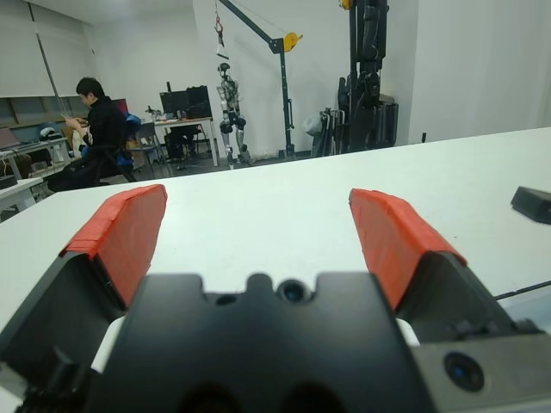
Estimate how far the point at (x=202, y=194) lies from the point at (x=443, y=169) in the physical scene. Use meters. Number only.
0.453
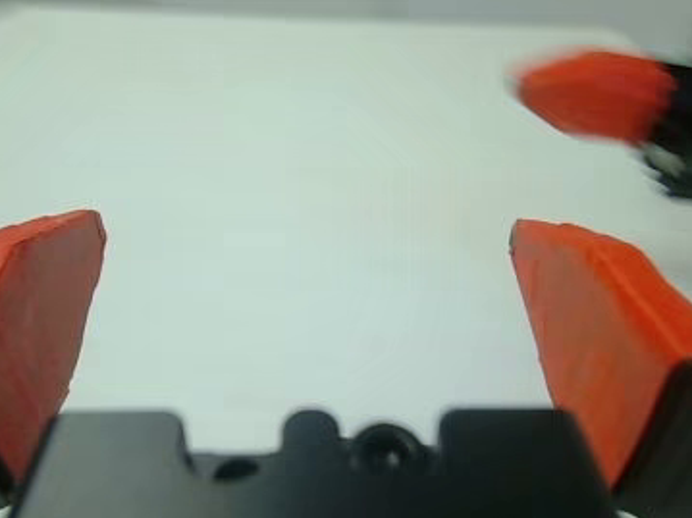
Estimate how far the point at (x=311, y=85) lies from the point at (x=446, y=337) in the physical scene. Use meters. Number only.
0.409
